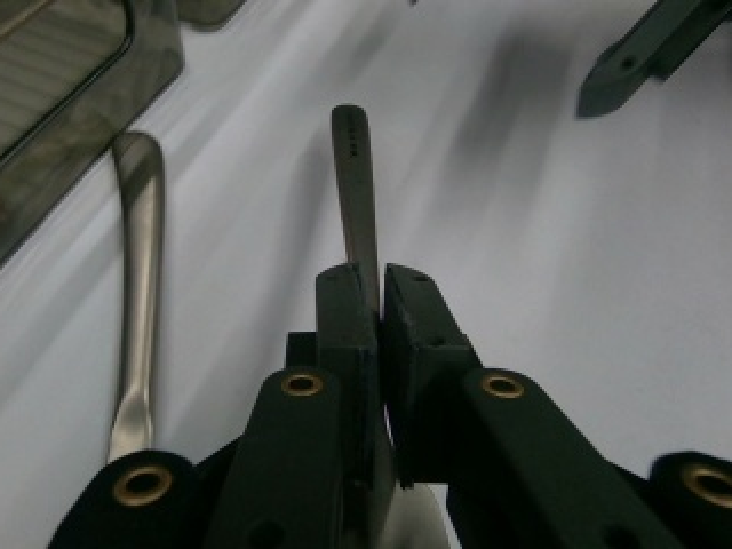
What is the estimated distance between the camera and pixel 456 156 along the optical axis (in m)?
0.214

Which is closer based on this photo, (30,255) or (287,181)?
(30,255)

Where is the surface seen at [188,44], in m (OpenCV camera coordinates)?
(-0.083, -0.107, 0.225)

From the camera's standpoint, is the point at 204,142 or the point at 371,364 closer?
the point at 371,364

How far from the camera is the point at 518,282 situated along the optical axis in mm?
185

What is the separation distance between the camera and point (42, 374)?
14.0 centimetres

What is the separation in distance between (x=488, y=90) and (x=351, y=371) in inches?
7.94

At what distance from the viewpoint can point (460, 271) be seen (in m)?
0.184

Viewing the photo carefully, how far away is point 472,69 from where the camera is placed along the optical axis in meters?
0.246

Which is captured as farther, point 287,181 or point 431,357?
point 287,181

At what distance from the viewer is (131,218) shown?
16.7 centimetres

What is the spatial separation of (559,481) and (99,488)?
0.164 feet

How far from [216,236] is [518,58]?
0.596ft

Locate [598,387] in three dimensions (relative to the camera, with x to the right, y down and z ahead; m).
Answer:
(0.076, 0.037, 0.168)

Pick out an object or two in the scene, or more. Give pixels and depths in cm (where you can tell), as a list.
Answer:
- steel utensil handle (355,181)
- white table (584,344): 17.6 cm

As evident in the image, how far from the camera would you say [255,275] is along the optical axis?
16.9 cm

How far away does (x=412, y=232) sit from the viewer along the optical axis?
19.0 cm

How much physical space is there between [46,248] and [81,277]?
0.018 m
